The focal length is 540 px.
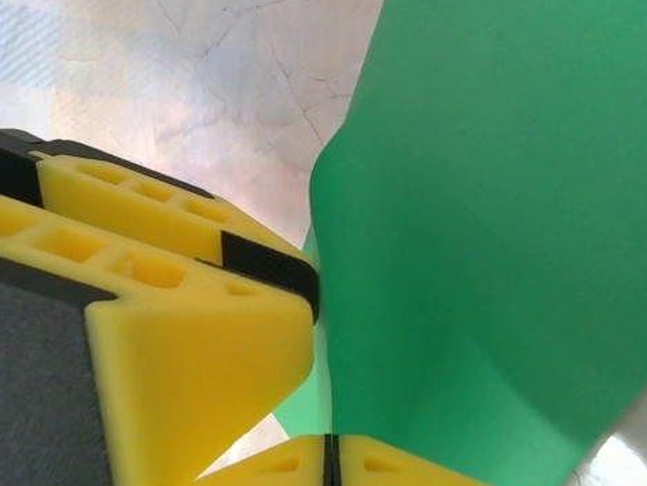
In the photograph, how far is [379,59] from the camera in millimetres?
139

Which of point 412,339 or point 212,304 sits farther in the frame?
point 412,339

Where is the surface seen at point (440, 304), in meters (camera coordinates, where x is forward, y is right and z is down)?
(0.127, 0.028, 0.015)

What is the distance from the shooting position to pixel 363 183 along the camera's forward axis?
0.146 meters

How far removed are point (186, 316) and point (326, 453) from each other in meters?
0.030

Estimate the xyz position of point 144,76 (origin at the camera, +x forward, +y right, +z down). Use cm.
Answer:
(25.9, -8.5, -7.9)

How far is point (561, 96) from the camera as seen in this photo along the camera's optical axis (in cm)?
10.3

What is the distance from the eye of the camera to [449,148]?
12.3 centimetres

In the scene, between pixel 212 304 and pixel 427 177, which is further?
pixel 427 177

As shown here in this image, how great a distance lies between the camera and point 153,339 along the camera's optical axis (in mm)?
71

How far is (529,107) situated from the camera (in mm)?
108

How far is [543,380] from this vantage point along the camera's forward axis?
0.108 meters

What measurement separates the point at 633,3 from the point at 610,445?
0.079 meters

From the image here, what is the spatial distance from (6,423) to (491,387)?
0.303ft

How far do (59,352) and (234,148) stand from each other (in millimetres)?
139

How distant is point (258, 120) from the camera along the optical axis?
184mm

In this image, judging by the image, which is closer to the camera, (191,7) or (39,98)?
(191,7)
